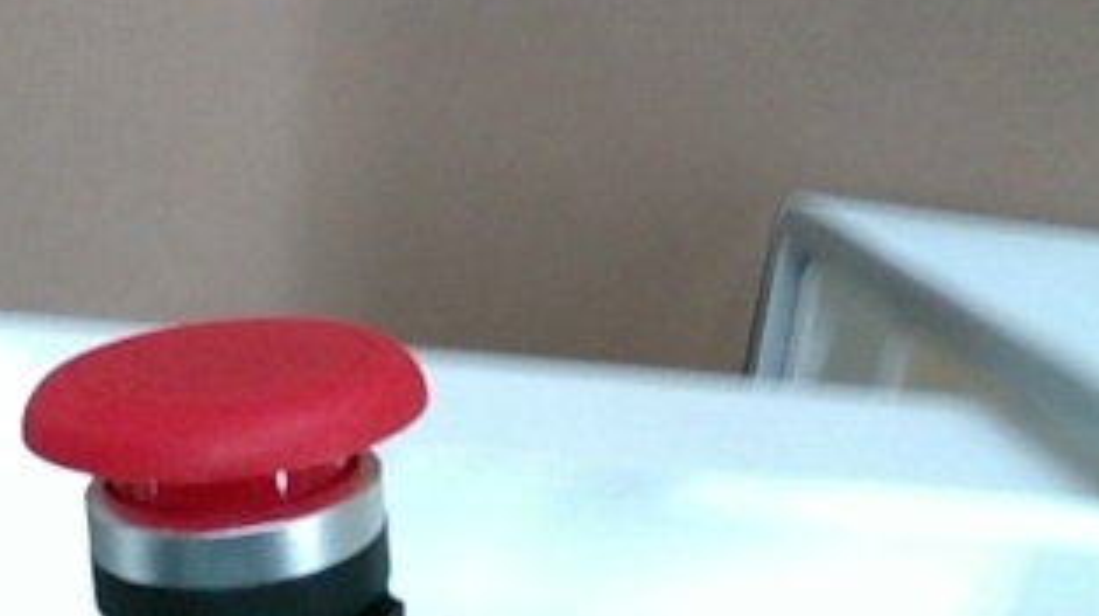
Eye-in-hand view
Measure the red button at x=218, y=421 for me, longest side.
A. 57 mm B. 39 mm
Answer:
B
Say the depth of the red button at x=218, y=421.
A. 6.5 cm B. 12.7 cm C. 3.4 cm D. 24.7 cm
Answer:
B
